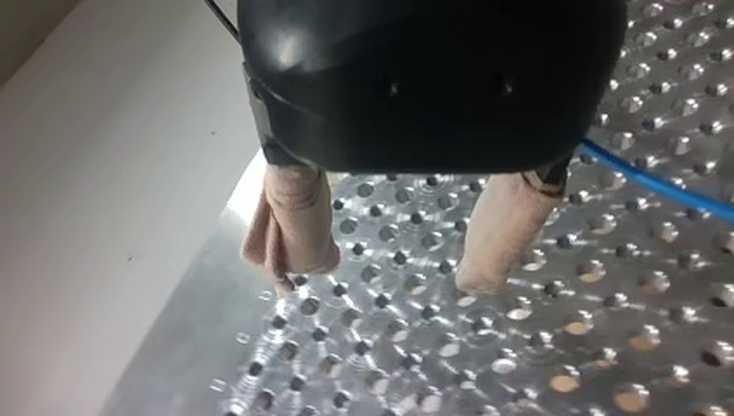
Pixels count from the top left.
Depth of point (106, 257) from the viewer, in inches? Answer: Approx. 52.2 inches
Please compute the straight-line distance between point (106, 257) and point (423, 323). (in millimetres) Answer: Approx. 1323 millimetres
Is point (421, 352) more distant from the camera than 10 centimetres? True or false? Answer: True
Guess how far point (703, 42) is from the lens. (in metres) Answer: Approx. 0.226 metres
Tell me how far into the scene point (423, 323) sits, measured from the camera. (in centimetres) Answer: Approx. 19.7 centimetres
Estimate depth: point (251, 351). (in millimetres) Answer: Approx. 214 millimetres
